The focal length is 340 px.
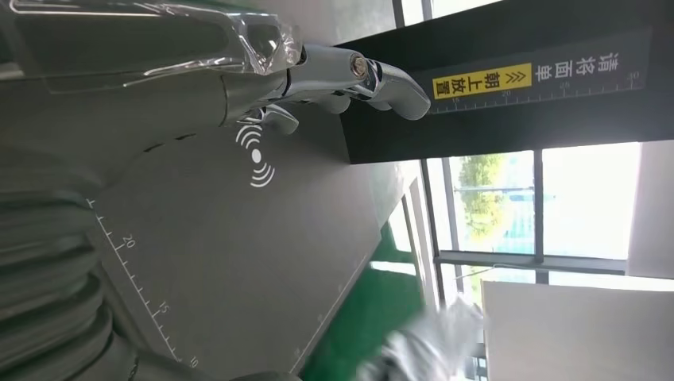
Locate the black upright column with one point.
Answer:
[509,72]

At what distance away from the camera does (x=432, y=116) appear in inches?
15.28
